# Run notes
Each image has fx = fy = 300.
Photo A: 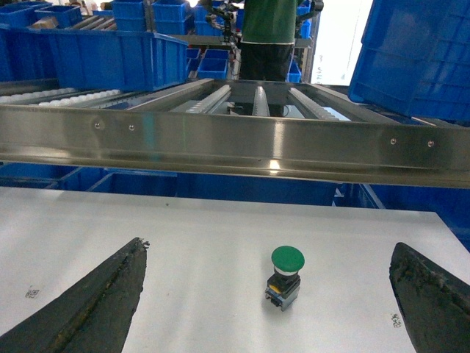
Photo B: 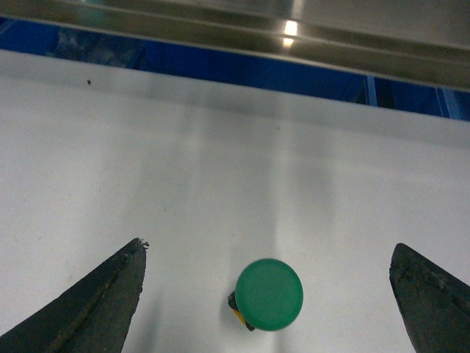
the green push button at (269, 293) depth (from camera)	0.159 m
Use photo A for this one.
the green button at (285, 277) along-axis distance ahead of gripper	0.158 m
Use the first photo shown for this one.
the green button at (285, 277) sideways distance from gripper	right: 0.041 m
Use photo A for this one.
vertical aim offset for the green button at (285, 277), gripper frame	down: 0.192 m
